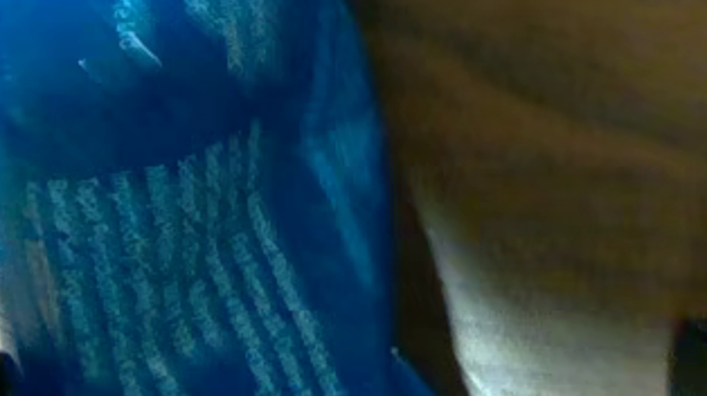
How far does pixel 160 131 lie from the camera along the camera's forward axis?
0.262ft

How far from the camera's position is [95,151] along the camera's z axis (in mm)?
79

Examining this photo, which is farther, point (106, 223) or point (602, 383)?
point (602, 383)

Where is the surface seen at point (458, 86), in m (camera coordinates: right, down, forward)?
(0.014, -0.015, 0.094)

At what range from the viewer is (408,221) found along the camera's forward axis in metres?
0.100

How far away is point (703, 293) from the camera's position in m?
0.098

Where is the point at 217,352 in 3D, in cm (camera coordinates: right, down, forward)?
(-1.6, 1.8, 8.8)

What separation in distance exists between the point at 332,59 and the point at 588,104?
0.034m

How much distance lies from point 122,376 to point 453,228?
0.046m

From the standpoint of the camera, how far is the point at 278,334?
89 millimetres

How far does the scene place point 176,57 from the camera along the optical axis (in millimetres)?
78

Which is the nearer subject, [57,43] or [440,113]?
[57,43]

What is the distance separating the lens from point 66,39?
0.246 feet

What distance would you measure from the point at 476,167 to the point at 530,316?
0.022 meters

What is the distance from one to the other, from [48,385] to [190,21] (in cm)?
4.5

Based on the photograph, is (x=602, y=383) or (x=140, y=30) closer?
(x=140, y=30)

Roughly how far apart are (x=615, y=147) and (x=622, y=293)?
2.0 cm

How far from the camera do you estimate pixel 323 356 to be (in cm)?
9.0

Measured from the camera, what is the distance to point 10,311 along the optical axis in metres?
0.084

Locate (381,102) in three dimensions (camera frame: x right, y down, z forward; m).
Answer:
(0.004, -0.013, 0.096)
